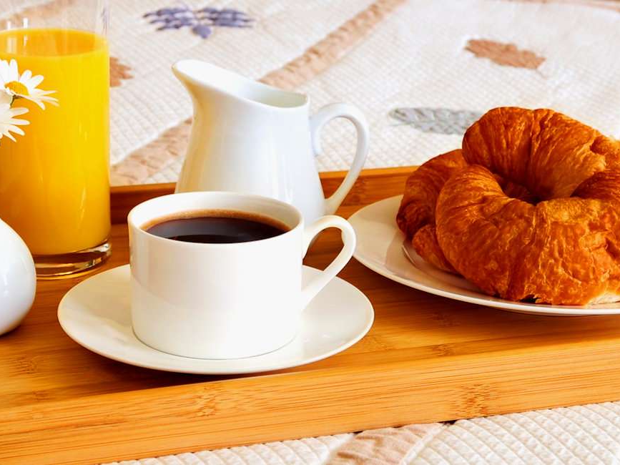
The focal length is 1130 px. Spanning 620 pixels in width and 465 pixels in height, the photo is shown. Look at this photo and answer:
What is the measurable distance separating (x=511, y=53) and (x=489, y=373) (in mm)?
865

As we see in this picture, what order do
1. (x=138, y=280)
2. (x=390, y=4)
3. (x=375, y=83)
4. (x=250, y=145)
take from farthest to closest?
(x=390, y=4)
(x=375, y=83)
(x=250, y=145)
(x=138, y=280)

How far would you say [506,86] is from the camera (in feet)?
4.19

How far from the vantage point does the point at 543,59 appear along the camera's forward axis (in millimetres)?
1378

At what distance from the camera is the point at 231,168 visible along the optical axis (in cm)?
70

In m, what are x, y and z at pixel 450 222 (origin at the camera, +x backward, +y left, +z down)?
(-0.66, -0.08, -0.01)

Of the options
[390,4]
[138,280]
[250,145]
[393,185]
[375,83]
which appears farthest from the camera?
[390,4]

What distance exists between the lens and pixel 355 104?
47.6 inches

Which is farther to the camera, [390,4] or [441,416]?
[390,4]

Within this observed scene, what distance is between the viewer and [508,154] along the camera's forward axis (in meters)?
0.71

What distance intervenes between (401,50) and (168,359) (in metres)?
0.88

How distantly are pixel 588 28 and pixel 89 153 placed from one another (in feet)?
3.21

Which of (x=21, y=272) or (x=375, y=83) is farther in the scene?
(x=375, y=83)

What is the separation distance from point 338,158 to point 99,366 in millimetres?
499

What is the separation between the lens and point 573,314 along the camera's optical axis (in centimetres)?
64

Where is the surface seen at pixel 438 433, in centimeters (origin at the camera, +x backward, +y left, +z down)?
(-57, -6, 10)

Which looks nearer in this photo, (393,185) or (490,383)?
(490,383)

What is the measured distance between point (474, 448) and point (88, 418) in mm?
187

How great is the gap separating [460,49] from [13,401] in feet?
3.11

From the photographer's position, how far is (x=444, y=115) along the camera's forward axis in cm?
117

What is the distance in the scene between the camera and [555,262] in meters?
0.62

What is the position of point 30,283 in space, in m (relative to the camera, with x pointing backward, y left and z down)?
(-0.61, 0.15, 0.03)

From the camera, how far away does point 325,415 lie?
1.83ft
